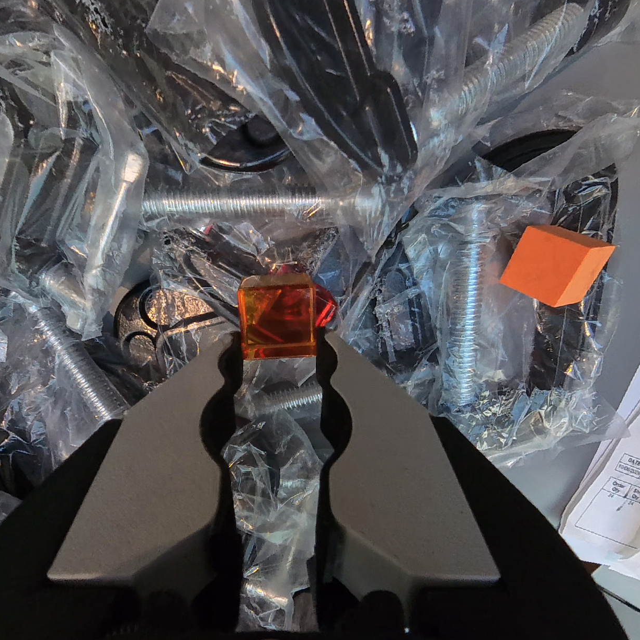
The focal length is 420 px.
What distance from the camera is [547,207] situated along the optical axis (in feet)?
0.63

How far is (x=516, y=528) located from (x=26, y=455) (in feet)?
0.64

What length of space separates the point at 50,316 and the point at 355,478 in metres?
0.16

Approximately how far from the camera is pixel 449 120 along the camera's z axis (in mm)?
139

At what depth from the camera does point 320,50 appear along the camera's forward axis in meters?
0.12

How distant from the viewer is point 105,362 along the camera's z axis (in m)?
0.18

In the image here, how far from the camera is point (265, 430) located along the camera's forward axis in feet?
0.58

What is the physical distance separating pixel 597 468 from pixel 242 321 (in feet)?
0.75

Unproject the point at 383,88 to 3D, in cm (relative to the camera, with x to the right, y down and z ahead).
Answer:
(1.6, -6.4, 13.1)

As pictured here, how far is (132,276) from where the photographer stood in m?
0.20

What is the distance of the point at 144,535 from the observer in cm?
6.3

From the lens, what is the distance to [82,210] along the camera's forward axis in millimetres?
147

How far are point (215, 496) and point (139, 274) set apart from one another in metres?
0.15

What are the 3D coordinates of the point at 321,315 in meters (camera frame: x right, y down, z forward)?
(-0.001, 0.000, 0.171)

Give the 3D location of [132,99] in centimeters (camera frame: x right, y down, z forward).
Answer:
(-6.4, -7.1, 14.5)

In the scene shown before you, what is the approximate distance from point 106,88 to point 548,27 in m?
0.14

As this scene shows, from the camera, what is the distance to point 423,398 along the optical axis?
20.5 centimetres
